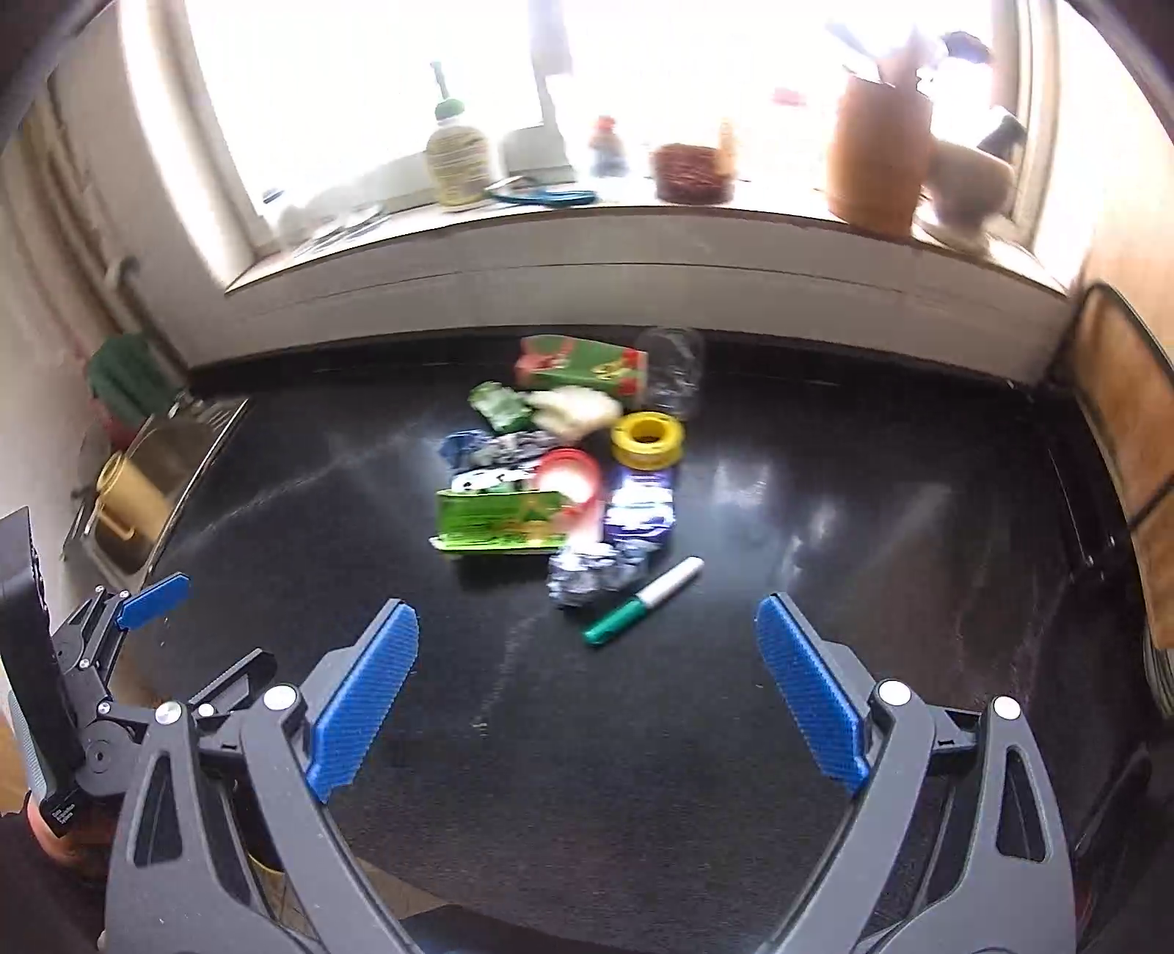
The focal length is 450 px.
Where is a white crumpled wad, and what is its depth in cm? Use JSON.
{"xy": [573, 408], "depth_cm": 37.2}
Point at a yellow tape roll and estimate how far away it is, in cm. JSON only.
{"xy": [650, 437], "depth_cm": 38.1}
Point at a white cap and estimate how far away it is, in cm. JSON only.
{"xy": [646, 596], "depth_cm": 30.1}
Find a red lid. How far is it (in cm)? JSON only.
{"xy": [573, 478], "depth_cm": 35.4}
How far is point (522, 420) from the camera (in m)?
0.40
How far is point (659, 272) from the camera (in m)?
0.38
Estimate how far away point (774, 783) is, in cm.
22.0
